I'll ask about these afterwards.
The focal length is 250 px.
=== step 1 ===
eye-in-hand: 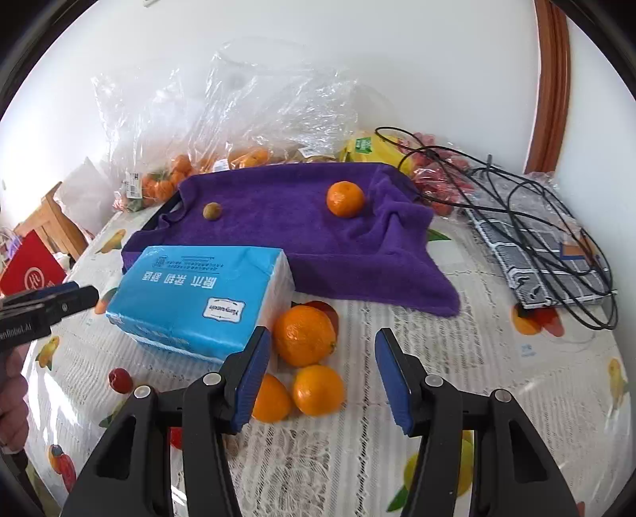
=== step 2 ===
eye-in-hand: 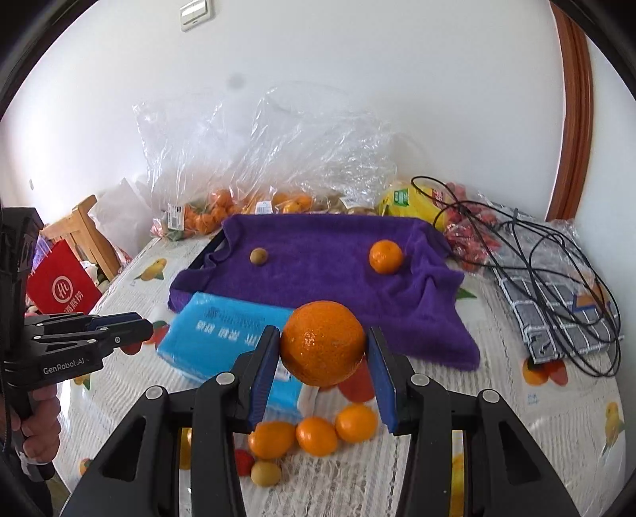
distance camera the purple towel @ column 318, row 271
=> 33.9 centimeters
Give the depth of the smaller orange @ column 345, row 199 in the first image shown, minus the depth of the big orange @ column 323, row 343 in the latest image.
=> 16.4 centimeters
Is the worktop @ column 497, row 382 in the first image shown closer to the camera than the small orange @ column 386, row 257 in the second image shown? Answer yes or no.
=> Yes
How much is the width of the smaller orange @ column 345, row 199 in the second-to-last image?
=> 4.5 centimeters
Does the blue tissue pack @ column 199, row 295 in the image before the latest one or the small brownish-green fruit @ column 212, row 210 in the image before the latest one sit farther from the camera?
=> The small brownish-green fruit
